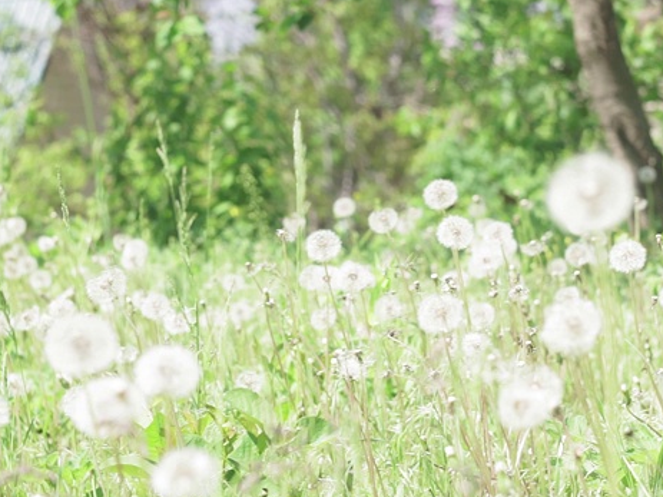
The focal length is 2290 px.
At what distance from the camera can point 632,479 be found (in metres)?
3.64

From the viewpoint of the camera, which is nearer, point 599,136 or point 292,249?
point 292,249

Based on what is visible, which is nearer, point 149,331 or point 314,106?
point 149,331

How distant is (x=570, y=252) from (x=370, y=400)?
0.75 metres

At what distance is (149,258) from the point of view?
402 inches

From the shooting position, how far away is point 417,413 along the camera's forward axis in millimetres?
4331

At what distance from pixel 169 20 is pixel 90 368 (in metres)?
7.92

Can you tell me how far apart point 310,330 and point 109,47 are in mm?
16730

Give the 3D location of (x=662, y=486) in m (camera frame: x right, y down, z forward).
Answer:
(0.53, 0.38, 3.67)

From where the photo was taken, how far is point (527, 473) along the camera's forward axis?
12.7ft

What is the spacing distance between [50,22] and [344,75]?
4.54 m

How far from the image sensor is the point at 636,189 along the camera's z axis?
30.4ft

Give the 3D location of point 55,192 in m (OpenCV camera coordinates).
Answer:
(-2.79, -0.56, 23.14)

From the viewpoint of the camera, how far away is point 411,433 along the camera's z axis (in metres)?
4.28

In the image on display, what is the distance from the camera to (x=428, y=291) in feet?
17.1

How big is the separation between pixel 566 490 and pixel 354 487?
413 millimetres

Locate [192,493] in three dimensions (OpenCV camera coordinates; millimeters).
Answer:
(-163, 287, 2692)

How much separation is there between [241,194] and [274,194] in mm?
1205

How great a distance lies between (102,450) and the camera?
4041 mm

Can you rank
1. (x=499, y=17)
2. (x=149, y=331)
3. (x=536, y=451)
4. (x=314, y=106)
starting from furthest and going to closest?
(x=314, y=106), (x=499, y=17), (x=149, y=331), (x=536, y=451)

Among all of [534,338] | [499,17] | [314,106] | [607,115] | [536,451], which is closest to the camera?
[536,451]

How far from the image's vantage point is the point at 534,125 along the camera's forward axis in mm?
13205
